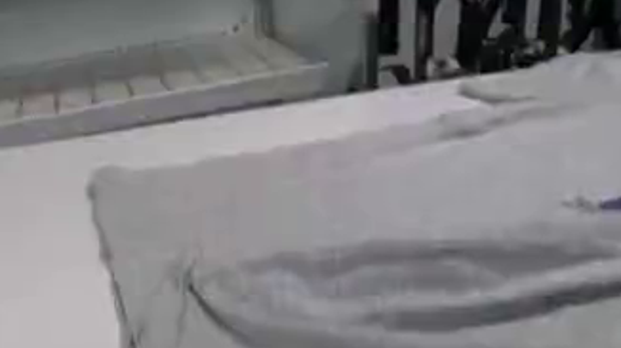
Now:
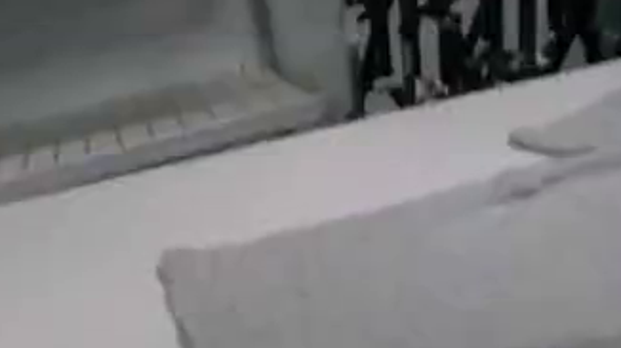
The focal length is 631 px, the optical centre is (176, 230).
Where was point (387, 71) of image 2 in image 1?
[393, 45]
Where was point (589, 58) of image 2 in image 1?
[602, 49]
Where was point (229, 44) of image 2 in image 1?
[224, 2]
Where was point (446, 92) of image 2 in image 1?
[459, 72]
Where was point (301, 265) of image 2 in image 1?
[330, 265]
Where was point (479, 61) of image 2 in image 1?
[495, 44]
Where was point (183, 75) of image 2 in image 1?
[170, 32]
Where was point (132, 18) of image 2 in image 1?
out of view
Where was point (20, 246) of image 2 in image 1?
out of view
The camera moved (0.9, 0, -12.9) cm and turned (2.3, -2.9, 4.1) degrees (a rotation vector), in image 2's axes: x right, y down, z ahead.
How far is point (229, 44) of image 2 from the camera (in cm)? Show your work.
Same point in image 1: (224, 2)
Lens distortion: small
Without the rotation = (224, 2) rotated by (-2.3, 2.9, -4.1) degrees = (240, 25)
Shift in y = 25 - 44 = -19 px
Pixels from centre = 25 - 230 = -205 px
Depth = (focal length · move down - pixels from centre · move ahead) / shift = (631 · 0 - (-205) · (-12.9)) / (-19) = (0 - 2644.5) / (-19) = -2644.5 / (-19) = 139.2 cm
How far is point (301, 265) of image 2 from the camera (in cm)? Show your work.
Same point in image 1: (330, 265)
Lens distortion: small
Without the rotation = (330, 265) rotated by (-2.3, 2.9, -4.1) degrees = (368, 279)
Shift in x = 368 - 301 = 67 px
Pixels from centre = 368 - 176 = 192 px
Depth = (focal length · move right - pixels from centre · move ahead) / shift = (631 · 0.9 - 192 · (-12.9)) / 67 = (567.9 - (-2476.8)) / 67 = 3044.7 / 67 = 45.4 cm
